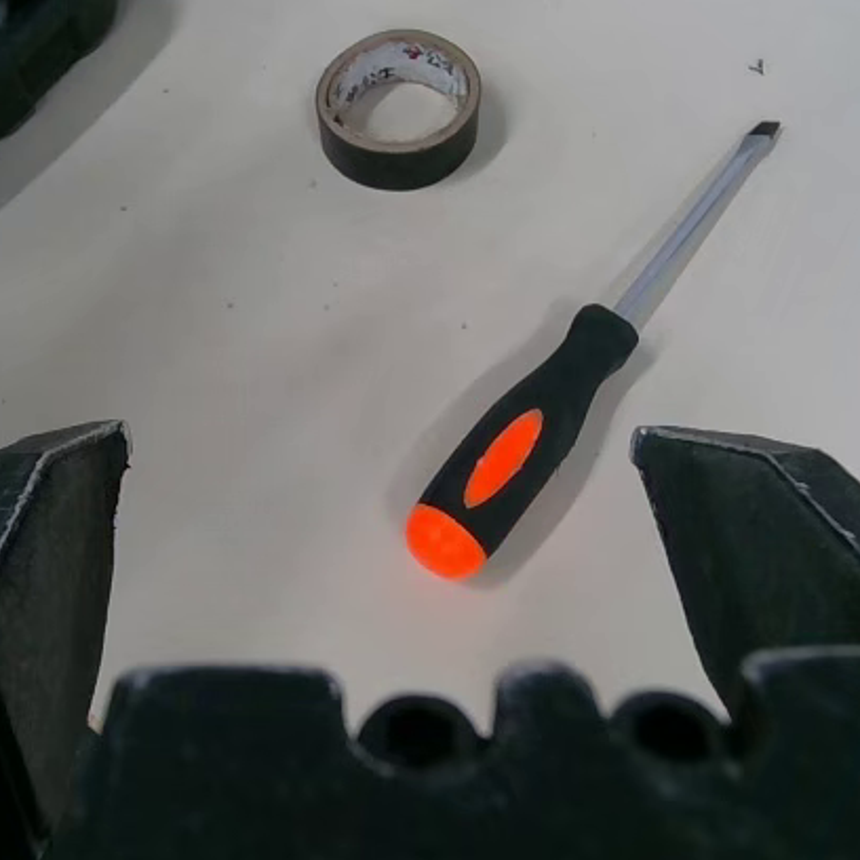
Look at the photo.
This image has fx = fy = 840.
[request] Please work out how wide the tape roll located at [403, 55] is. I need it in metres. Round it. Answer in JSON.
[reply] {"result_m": 0.05}
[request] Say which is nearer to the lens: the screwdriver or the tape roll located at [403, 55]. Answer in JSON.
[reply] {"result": "screwdriver"}
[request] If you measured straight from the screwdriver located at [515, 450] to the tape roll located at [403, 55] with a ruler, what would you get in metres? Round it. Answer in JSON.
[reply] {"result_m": 0.14}
